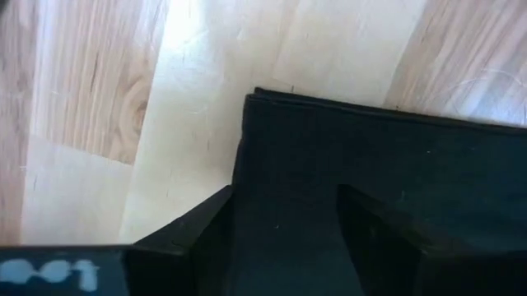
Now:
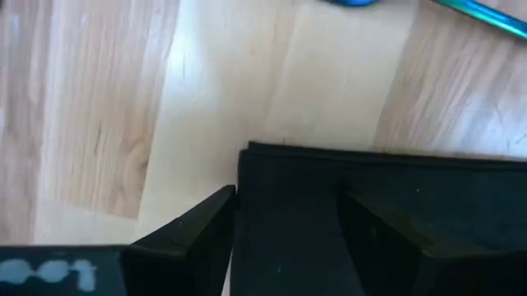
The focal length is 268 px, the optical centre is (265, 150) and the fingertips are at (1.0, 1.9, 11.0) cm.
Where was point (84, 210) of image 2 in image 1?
[78, 152]
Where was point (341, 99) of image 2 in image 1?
[356, 46]
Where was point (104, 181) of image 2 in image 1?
[99, 121]
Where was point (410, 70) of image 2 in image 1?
[434, 19]
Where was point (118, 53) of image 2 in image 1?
out of view
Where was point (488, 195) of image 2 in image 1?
[500, 161]
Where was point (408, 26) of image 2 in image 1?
out of view
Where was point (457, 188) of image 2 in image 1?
[469, 151]
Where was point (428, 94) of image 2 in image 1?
[450, 49]
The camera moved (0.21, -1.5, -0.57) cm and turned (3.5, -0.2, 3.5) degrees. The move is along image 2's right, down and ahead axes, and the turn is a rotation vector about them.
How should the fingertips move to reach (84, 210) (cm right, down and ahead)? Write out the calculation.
In image 1: (78, 152)
Lens distortion: small
Without the rotation = (78, 152) rotated by (-3.5, 0.2, -3.5) degrees = (80, 180)
Shift in y = 180 - 210 = -30 px
Pixels from centre = 180 - 150 = 30 px
Depth = (focal length * move down - pixels from centre * move ahead) / shift = (268 * (-1.5) - 30 * (-0.57)) / (-30) = (-402 - (-17.1)) / (-30) = -384.9 / (-30) = 12.8 cm
Right of the camera ≈ -8.8 cm
Down from the camera ≈ 2.9 cm
From the fingertips = (right, down, depth) - fingertips = (-8.8, 2.9, 12.8) - (1.0, 1.9, 11.0) = (-9.8, 1.0, 1.8) cm
Is that point where the fingertips would close? no
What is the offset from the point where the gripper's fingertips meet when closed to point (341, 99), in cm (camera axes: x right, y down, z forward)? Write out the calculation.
In image 1: (356, 46)
Lens distortion: small
Without the rotation = (356, 46) rotated by (-3.5, 0.2, -3.5) degrees = (349, 59)
Shift in y = 59 - 99 = -40 px
Pixels from centre = 59 - 150 = -91 px
Depth = (focal length * move down - pixels from centre * move ahead) / shift = (268 * (-1.5) - (-91) * (-0.57)) / (-40) = (-402 - 51.87) / (-40) = -453.87 / (-40) = 11.3 cm
Right of the camera = (x - centre x) * depth / focal length = (341 - 265) * 11.3 / 268 = 3.2 cm
Down from the camera = (y - centre y) * depth / focal length = (99 - 150) * 11.3 / 268 = -2.2 cm
From the fingertips = (right, down, depth) - fingertips = (3.2, -2.2, 11.3) - (1.0, 1.9, 11.0) = (2.2, -4.1, 0.3) cm
Is that point where the fingertips would close? no
